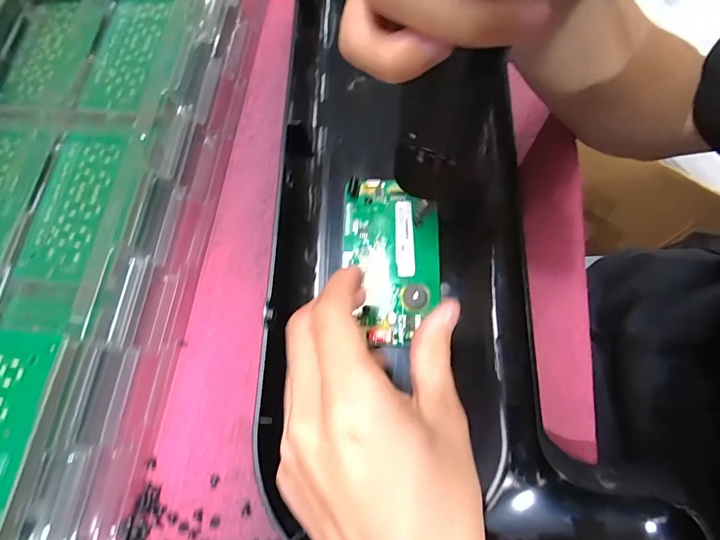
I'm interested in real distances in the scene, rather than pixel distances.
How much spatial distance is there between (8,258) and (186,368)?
0.121 metres

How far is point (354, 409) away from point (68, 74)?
1.006 ft

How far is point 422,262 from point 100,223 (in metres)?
0.195

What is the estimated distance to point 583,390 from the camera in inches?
9.22

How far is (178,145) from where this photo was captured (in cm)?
27.6

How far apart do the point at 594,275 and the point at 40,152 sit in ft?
1.605

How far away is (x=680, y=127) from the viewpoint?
29.0 cm

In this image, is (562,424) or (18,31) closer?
(562,424)

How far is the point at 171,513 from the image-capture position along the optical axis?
0.768ft

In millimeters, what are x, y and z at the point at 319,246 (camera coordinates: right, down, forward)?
(-26, -15, 268)

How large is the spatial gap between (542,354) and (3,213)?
0.337m

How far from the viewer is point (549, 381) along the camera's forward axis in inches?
9.36

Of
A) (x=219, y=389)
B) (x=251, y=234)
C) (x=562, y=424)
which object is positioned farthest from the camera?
(x=251, y=234)

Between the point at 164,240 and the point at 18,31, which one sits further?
the point at 18,31

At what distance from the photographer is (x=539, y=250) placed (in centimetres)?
26.3

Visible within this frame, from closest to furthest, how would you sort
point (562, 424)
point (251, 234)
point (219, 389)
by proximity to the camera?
point (562, 424)
point (219, 389)
point (251, 234)

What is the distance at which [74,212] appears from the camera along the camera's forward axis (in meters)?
0.253

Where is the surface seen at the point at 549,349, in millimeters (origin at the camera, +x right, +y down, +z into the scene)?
(110, 46, 242)

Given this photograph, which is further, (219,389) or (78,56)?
(78,56)

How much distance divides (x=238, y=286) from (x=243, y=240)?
0.032 metres

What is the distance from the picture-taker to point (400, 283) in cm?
25.5

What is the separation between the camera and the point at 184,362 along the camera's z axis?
0.259 meters

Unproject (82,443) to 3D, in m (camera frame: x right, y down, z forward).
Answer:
(-0.135, 0.084, 0.203)
